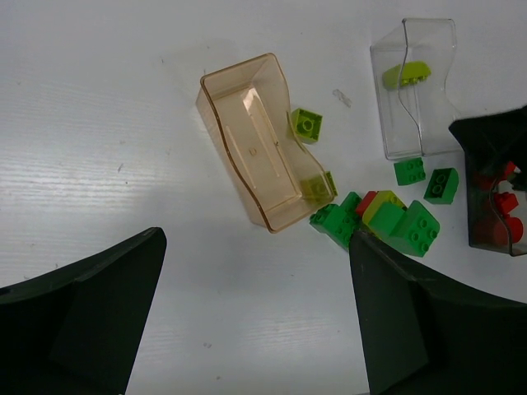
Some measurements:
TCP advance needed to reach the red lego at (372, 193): 16.0 centimetres
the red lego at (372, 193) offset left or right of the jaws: right: 12.9 centimetres
